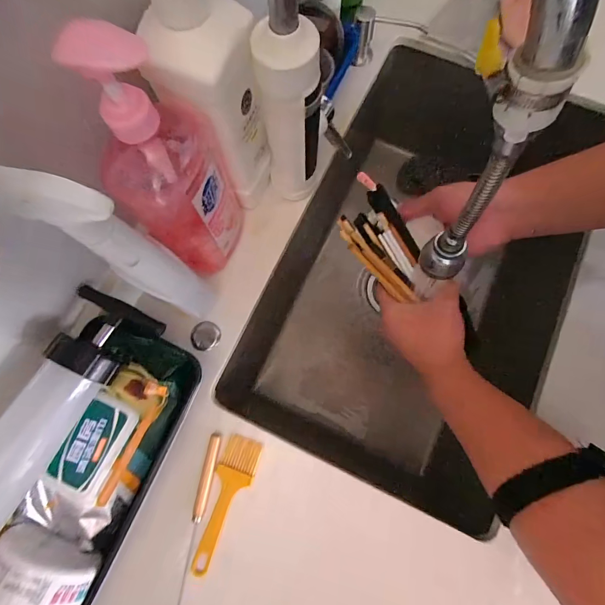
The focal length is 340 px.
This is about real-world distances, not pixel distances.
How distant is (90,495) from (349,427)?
1.241 feet

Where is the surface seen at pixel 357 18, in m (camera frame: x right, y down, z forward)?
(0.073, -0.379, 0.455)

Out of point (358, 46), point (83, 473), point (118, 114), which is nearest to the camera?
point (118, 114)

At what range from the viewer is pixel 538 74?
5.70 inches

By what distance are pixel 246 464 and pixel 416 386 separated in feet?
1.18

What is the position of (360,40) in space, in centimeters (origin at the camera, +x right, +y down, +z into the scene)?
(8.1, -36.7, 47.6)

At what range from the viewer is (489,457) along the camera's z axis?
0.32 metres

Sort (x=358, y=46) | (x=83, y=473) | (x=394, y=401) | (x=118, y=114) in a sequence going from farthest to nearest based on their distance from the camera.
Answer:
(x=394, y=401)
(x=358, y=46)
(x=83, y=473)
(x=118, y=114)

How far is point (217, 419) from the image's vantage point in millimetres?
405

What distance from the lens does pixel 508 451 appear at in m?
0.32

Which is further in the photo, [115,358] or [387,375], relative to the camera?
[387,375]

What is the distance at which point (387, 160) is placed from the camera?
74.6 centimetres

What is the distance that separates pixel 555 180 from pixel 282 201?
30.5 centimetres

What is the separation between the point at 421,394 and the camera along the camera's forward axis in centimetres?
60.9

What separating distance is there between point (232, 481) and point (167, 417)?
4.01 inches

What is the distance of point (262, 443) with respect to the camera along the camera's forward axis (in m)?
0.39

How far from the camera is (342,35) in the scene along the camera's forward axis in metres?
0.45

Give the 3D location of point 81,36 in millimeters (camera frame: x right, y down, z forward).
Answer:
(-125, -151, 193)

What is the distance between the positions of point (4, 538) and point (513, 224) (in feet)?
1.94

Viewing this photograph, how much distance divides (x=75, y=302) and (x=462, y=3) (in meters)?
0.71

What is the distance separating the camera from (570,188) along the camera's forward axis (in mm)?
344

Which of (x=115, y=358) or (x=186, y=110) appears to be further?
(x=115, y=358)
